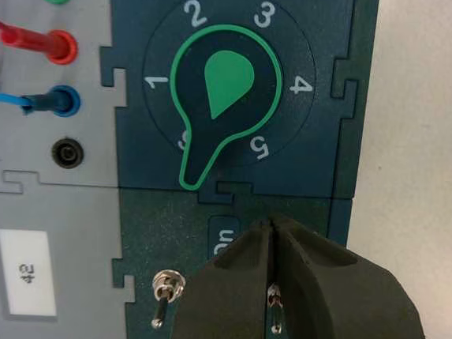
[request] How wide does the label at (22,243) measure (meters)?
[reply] 0.026 m wide.
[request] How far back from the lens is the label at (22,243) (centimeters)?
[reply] It's about 16.7 cm away.
